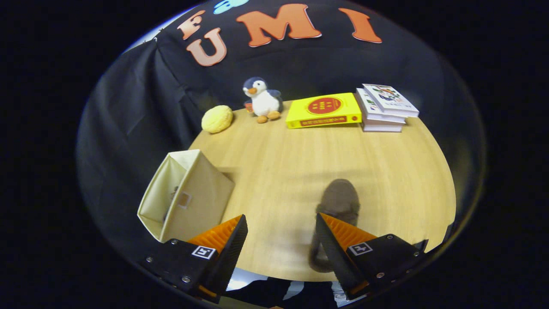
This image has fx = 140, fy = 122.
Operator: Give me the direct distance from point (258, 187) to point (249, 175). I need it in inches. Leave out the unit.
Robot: 2.3
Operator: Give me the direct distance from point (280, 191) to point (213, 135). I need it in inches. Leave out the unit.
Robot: 19.0
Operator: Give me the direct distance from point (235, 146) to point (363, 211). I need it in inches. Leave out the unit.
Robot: 18.9
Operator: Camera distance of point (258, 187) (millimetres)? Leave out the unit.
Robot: 370
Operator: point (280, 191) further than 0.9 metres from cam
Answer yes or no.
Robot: No
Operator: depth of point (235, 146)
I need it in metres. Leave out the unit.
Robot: 0.519
